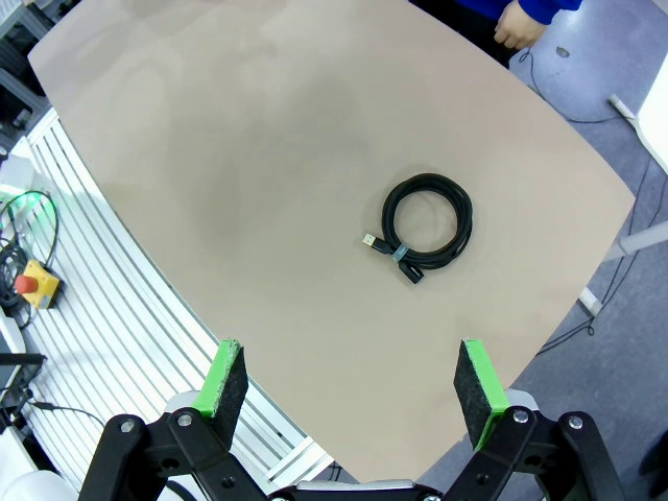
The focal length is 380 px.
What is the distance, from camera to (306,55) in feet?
1.77

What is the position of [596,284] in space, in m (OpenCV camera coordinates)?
(1.124, 0.105, 1.337)

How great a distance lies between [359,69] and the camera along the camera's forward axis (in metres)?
0.53

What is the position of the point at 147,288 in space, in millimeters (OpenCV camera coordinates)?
(-343, 53, 639)

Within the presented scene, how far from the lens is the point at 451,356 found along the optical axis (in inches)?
17.71

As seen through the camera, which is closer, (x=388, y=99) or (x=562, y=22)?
(x=388, y=99)

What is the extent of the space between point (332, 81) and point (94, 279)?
57.9 centimetres

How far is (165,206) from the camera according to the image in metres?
0.51

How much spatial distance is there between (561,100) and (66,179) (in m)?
1.98

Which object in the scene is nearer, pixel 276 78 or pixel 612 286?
pixel 276 78

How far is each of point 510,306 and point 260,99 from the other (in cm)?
46.3

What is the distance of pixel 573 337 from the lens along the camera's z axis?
1.31 m

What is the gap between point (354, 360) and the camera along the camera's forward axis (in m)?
0.46

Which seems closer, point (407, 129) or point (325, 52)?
point (407, 129)

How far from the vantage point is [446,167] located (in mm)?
493

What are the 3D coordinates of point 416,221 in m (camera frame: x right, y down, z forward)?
(0.109, -0.049, 0.482)

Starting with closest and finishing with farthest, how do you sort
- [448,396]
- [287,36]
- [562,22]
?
[448,396] → [287,36] → [562,22]

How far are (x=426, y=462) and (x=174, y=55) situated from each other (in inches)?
29.56

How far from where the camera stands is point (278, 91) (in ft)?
1.74

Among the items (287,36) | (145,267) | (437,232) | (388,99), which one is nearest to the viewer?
(437,232)

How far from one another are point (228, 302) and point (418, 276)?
24.4 centimetres

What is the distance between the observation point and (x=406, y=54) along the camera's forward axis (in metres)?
0.53

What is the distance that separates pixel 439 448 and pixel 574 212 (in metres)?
0.38
